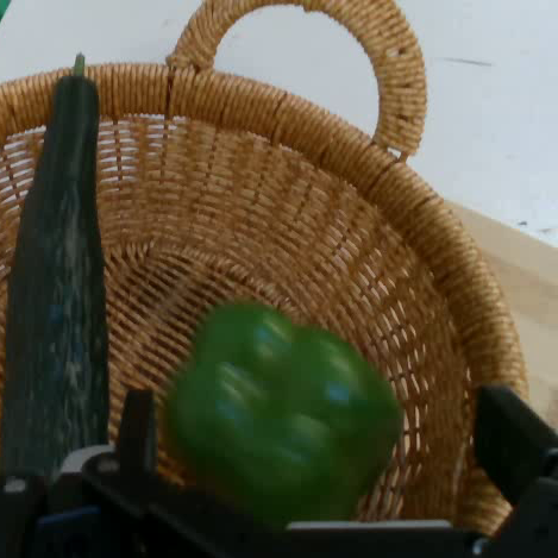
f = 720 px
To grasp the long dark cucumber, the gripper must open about 3 cm.
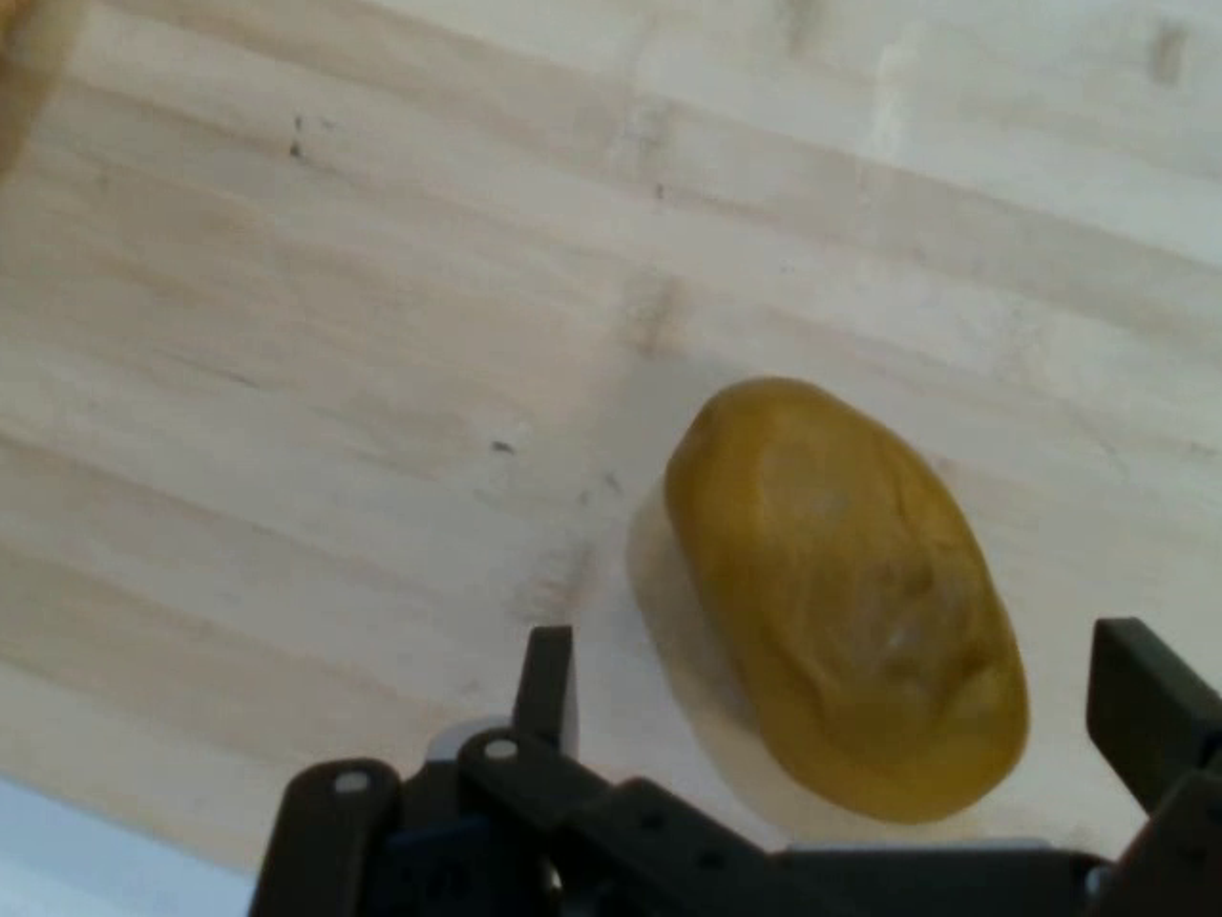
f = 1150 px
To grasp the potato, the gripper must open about 5 cm.
